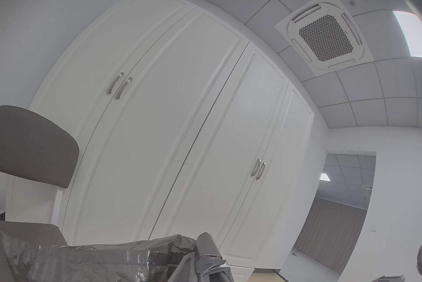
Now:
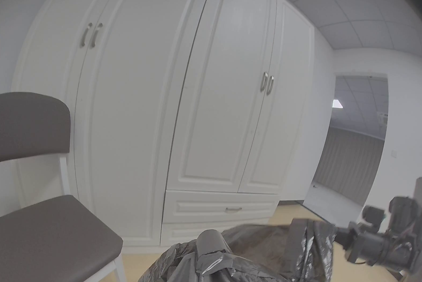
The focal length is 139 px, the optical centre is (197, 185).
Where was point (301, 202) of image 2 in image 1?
[278, 271]
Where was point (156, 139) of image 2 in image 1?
[148, 203]
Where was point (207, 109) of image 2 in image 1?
[200, 187]
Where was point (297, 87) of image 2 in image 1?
[285, 173]
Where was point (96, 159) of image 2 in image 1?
[89, 203]
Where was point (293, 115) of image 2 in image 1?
[277, 198]
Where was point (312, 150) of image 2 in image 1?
[294, 223]
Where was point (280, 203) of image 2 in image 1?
[255, 271]
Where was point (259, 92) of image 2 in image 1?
[249, 176]
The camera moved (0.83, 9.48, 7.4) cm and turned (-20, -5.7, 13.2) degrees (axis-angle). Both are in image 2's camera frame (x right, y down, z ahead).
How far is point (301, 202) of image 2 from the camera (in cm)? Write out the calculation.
Same point in image 1: (278, 271)
Lens distortion: too large to triangulate
Depth by eye ≈ 213.2 cm
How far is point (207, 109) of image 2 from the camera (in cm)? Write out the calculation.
Same point in image 1: (200, 187)
Lens distortion: too large to triangulate
Depth by eye ≈ 53.4 cm
